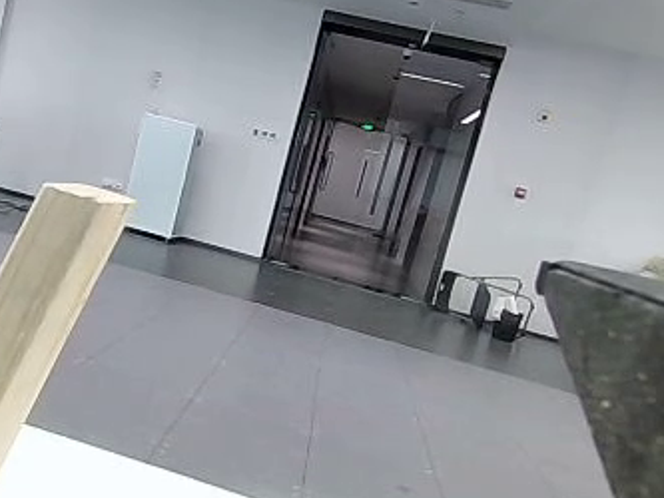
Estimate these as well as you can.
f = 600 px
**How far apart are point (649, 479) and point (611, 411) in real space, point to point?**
0.010 metres.

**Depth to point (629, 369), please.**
0.093 metres.

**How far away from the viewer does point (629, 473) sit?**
0.094 metres.

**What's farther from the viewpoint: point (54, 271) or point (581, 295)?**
Point (54, 271).

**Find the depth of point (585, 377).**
0.102 metres.

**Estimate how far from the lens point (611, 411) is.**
0.097 metres.

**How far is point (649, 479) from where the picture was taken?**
0.091 metres.

